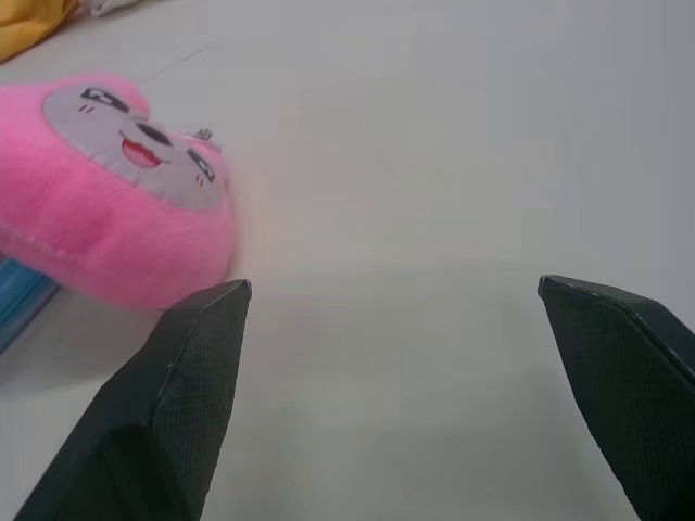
Q: checking depth order, the spot at (125, 261) or the spot at (230, 183) nearer the camera? Answer in a sentence.
A: The spot at (125, 261) sits closer.
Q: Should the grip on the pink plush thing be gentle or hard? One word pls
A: Gentle
Q: At what distance from the camera does the spot @ (103, 201) appear? Tell me briefly.
A: Somewhere near 12.1 centimetres.
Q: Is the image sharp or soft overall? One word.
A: Soft
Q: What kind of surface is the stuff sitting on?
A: It's a plain, smooth, whitish surface.
